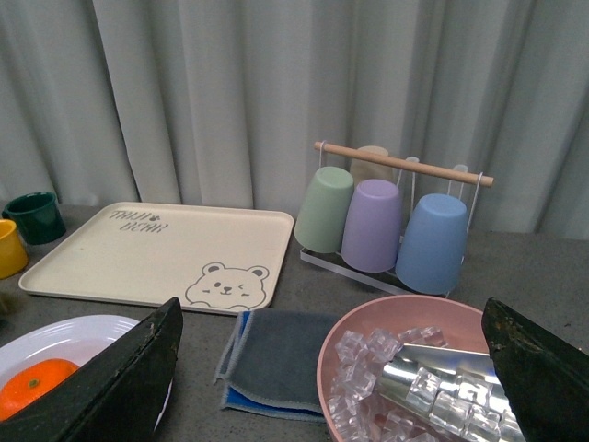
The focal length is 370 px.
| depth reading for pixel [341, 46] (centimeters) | 55.6 |
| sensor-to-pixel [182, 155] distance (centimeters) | 69.5 |
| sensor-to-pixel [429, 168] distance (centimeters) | 48.7 |
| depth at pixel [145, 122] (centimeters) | 63.1 |
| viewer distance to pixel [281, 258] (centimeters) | 59.2 |
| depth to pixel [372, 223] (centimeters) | 45.2 |
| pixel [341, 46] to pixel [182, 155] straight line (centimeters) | 34.6 |
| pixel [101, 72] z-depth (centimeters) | 61.2 |
